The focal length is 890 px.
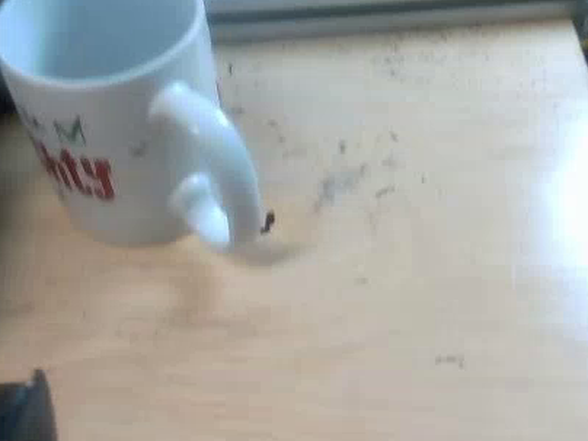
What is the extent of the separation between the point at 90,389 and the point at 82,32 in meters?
0.146

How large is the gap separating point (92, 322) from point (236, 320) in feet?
0.192

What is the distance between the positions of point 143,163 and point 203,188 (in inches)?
1.10

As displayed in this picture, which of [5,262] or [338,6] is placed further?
[338,6]

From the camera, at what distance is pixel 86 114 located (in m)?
0.322

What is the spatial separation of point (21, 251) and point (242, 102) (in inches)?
5.02

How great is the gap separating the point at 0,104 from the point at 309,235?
0.179 meters

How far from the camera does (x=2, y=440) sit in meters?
0.091

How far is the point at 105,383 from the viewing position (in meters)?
0.343

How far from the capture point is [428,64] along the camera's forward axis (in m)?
0.451

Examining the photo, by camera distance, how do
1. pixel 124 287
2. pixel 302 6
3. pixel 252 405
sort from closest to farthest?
1. pixel 252 405
2. pixel 124 287
3. pixel 302 6

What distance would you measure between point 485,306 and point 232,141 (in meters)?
0.121

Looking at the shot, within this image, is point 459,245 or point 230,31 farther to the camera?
point 230,31

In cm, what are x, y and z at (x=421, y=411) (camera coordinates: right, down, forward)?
(4.7, 7.0, 32.3)

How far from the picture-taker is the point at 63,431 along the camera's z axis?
33.1 cm

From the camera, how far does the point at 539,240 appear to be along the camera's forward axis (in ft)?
1.217

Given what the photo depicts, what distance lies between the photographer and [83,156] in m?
0.341

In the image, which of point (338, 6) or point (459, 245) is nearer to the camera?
point (459, 245)

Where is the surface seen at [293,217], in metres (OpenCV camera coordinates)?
(0.000, -0.001, 0.391)

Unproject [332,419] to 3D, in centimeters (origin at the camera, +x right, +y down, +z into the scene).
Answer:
(1.4, 7.3, 32.4)

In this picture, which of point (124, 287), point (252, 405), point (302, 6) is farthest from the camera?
point (302, 6)

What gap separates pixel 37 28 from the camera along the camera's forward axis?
36.0cm

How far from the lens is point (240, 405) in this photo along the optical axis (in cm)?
33.1
